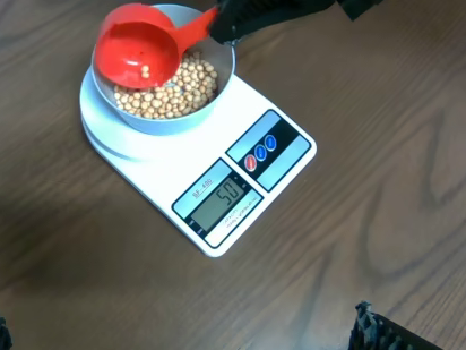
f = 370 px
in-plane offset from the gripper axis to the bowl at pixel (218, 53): right: 0.035 m, up: 0.048 m
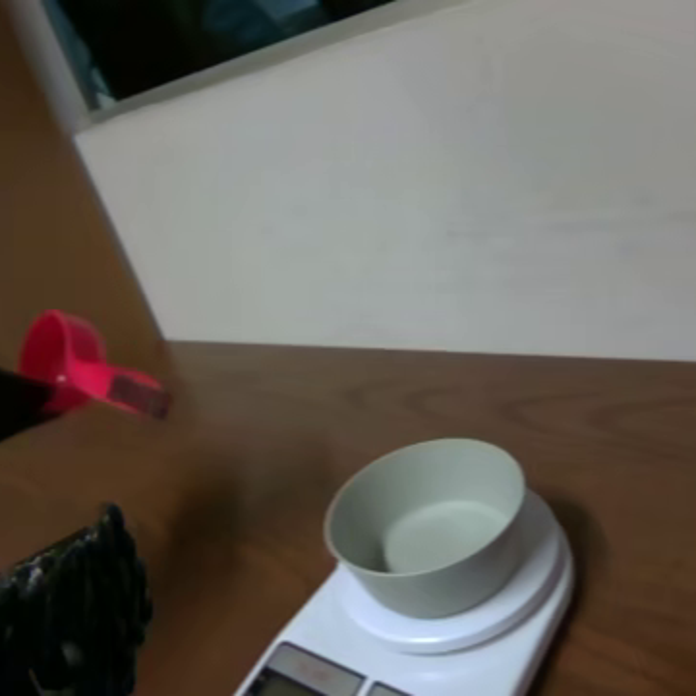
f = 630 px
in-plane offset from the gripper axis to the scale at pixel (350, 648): left: 0.053 m, down: 0.240 m
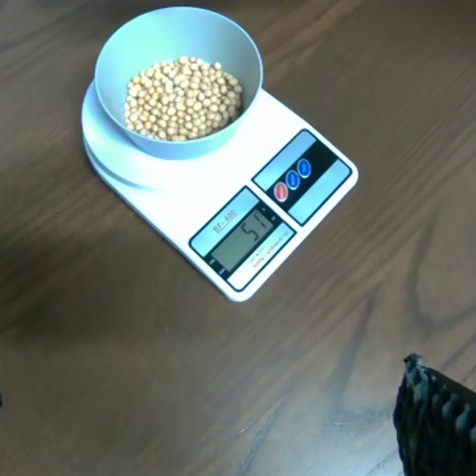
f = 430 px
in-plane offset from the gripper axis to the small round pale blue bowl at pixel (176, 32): left: 0.017 m, up: 0.070 m
